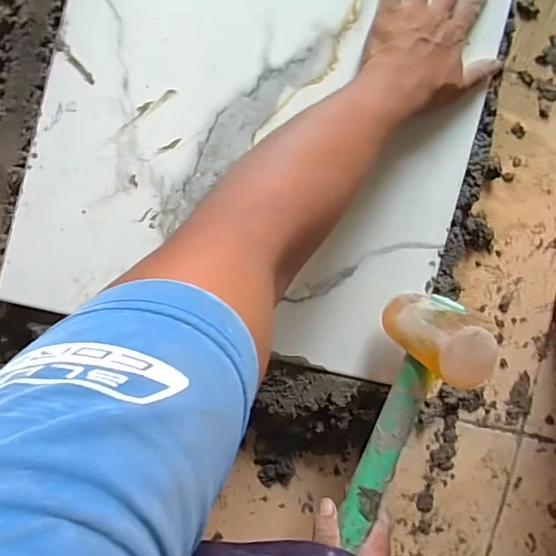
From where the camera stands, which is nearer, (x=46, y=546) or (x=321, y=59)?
(x=46, y=546)

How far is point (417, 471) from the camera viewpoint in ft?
1.918

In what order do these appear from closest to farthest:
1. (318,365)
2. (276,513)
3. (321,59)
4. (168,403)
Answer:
(168,403)
(321,59)
(318,365)
(276,513)

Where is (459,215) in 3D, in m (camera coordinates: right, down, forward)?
(0.180, -0.065, 0.486)

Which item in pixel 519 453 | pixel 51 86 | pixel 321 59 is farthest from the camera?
pixel 519 453

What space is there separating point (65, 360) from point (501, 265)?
53.0cm

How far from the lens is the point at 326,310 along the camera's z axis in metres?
0.466

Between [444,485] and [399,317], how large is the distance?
0.287 meters

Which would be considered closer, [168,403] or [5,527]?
[5,527]

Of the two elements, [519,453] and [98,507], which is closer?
[98,507]

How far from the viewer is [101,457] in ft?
0.440

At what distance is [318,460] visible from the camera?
557mm

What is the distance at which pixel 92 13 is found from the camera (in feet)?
1.220

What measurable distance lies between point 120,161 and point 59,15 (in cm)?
13.7

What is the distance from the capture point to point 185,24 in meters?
0.392

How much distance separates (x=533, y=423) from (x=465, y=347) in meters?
0.320

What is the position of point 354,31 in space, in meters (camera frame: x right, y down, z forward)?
(0.071, -0.231, 0.425)

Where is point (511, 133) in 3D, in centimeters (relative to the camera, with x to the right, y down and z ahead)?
(26.6, -16.8, 55.1)

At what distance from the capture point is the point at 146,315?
0.587 feet

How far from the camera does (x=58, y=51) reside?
37.3cm

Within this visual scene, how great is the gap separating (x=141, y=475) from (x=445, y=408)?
49.4 cm

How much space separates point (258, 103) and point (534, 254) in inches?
14.83

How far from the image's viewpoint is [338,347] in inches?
18.68
